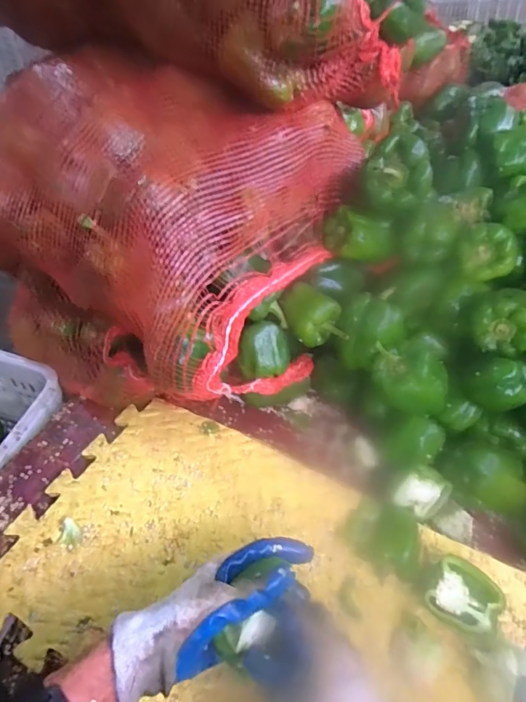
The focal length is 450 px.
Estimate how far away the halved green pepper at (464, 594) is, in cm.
43.4
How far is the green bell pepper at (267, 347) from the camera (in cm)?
55.3
